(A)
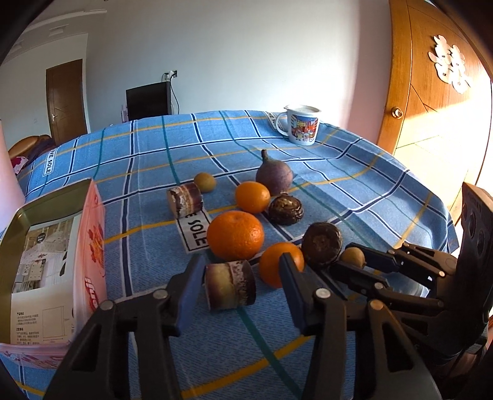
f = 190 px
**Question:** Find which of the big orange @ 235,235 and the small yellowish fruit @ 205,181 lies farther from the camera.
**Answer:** The small yellowish fruit

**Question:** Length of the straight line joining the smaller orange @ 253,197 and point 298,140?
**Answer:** 33.5 centimetres

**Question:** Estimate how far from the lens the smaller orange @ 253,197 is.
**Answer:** 19.9 centimetres

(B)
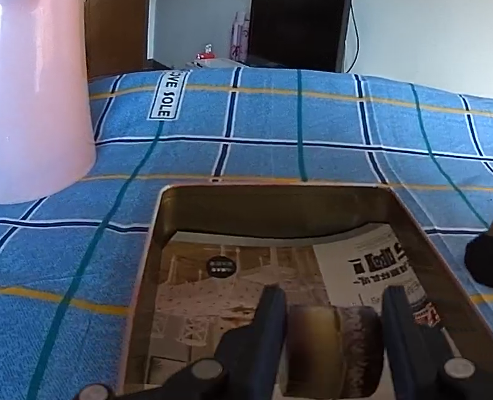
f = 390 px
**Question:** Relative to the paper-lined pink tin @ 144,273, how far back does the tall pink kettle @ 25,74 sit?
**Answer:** 9.4 centimetres

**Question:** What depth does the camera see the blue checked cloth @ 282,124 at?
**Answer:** 42.0 centimetres

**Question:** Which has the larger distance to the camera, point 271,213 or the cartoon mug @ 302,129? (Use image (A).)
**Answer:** The cartoon mug @ 302,129

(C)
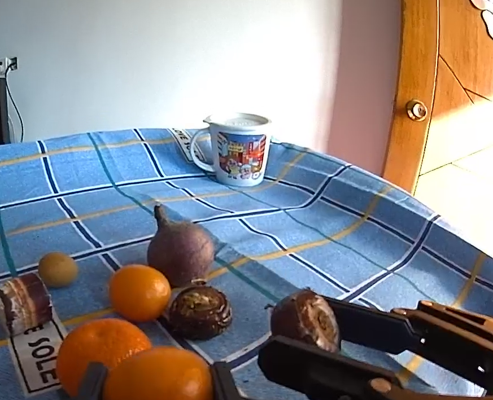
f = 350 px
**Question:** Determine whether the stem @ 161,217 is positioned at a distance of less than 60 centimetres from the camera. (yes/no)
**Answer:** Yes

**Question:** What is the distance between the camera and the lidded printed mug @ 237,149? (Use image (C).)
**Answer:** 48.7 centimetres

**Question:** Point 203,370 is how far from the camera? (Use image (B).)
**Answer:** 8.0 centimetres

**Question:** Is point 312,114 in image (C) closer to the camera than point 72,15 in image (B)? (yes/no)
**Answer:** No

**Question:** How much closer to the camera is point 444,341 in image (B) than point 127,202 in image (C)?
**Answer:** 30.0 centimetres

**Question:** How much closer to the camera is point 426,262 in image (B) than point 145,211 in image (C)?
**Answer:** 17.5 centimetres

